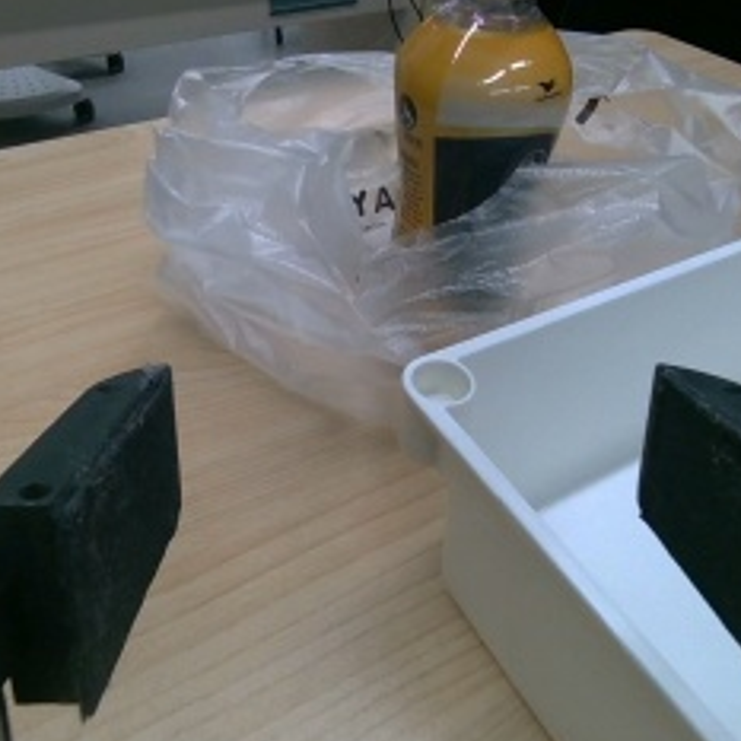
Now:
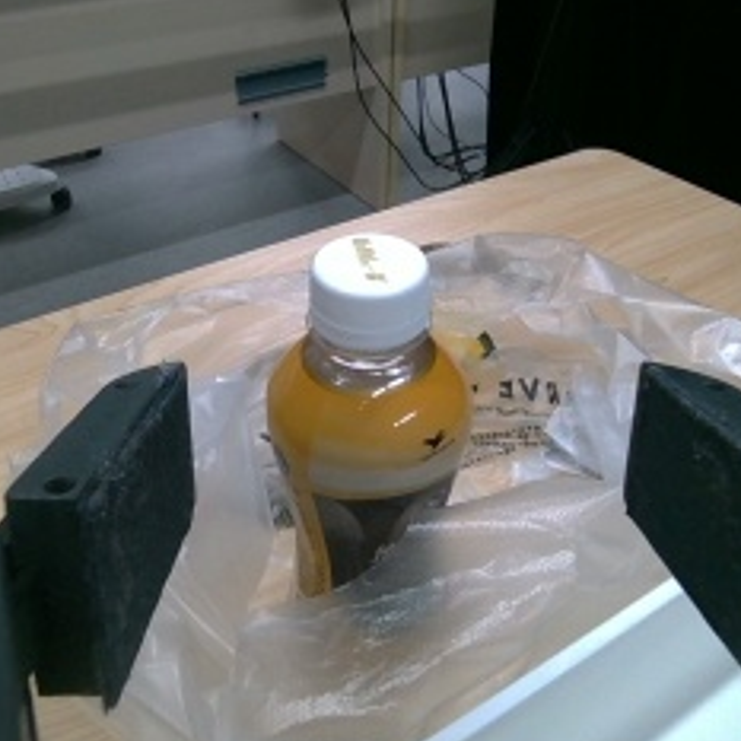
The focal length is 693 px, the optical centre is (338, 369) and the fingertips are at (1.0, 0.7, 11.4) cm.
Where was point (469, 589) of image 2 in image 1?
[565, 219]
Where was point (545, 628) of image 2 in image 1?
[631, 251]
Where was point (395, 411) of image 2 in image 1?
[515, 55]
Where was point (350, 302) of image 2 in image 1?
out of view
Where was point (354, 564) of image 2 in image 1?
[459, 205]
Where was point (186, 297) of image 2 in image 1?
[283, 63]
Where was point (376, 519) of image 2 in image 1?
[488, 161]
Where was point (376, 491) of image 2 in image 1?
[494, 129]
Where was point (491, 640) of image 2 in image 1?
[587, 251]
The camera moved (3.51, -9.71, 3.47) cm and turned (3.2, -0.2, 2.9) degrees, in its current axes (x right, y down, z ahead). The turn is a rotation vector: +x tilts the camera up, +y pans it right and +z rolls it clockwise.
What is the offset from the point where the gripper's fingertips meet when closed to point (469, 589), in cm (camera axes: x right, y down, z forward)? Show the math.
In image 1: (565, 219)
Lens distortion: small
With the camera's turn undone = (565, 219) rotated by (-3.2, 0.2, -2.9) degrees = (558, 248)
Parallax in y = 248 - 589 = -341 px
Pixels from centre = 248 - 369 = -121 px
Depth = (focal length * move down - pixels from centre * move ahead) / parallax = (693 * (-9.71) - (-121) * 3.47) / (-341) = (-6729.03 - (-419.87)) / (-341) = -6309.16 / (-341) = 18.5 cm
Right of the camera = (x - centre x) * depth / focal length = (469 - 338) * 18.5 / 693 = 3.5 cm
Down from the camera = (y - centre y) * depth / focal length = (589 - 369) * 18.5 / 693 = 5.9 cm
Offset = (right, down, depth) - fingertips = (3.5, 5.9, 18.5) - (1.0, 0.7, 11.4) = (2.5, 5.2, 7.1) cm
Between the fingers? no
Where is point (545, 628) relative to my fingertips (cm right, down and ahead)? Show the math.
In image 1: (631, 251)
Lens distortion: small
With the camera's turn undone = (631, 251) rotated by (-3.2, 0.2, -2.9) degrees = (626, 276)
Parallax in y = 276 - 628 = -352 px
Pixels from centre = 276 - 369 = -93 px
Depth = (focal length * move down - pixels from centre * move ahead) / parallax = (693 * (-9.71) - (-93) * 3.47) / (-352) = (-6729.03 - (-322.71)) / (-352) = -6406.32 / (-352) = 18.2 cm
Right of the camera = (x - centre x) * depth / focal length = (545 - 338) * 18.2 / 693 = 5.4 cm
Down from the camera = (y - centre y) * depth / focal length = (628 - 369) * 18.2 / 693 = 6.8 cm
Offset = (right, down, depth) - fingertips = (5.4, 6.8, 18.2) - (1.0, 0.7, 11.4) = (4.4, 6.1, 6.8) cm
Between the fingers? no
